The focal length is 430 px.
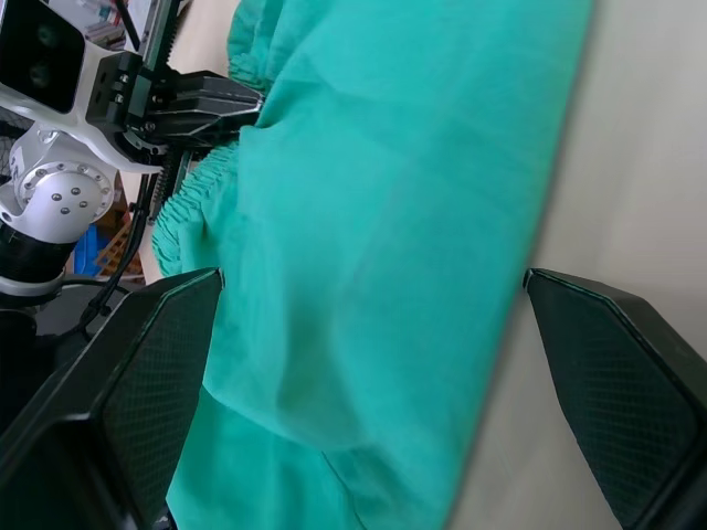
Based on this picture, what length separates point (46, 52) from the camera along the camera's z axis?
18.4 cm

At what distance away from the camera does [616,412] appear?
0.223ft

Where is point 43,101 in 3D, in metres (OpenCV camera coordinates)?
(-0.134, -0.069, 0.187)

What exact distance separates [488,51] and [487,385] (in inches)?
2.95

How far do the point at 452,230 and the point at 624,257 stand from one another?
0.036 m

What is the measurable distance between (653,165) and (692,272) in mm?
24

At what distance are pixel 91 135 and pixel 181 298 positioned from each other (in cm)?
17.5

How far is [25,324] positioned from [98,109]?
0.248 meters

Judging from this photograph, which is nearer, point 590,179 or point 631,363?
point 631,363

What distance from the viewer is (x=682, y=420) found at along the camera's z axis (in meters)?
0.057

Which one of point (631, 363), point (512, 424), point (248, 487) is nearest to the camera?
point (631, 363)

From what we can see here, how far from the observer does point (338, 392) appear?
104mm

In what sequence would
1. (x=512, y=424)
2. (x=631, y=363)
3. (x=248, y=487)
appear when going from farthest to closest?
1. (x=248, y=487)
2. (x=512, y=424)
3. (x=631, y=363)

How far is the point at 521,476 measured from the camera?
0.090 metres

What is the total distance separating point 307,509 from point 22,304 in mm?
353

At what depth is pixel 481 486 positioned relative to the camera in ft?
0.315

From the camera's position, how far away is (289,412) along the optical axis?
0.110 m

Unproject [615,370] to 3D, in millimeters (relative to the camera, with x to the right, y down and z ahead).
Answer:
(41, 17, 68)

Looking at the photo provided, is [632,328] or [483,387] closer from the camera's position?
[632,328]

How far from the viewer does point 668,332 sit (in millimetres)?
66

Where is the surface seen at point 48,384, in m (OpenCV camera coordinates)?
(-0.041, 0.017, 0.058)

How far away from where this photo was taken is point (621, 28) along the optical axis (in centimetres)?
9.8

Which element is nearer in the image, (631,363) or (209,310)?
(631,363)
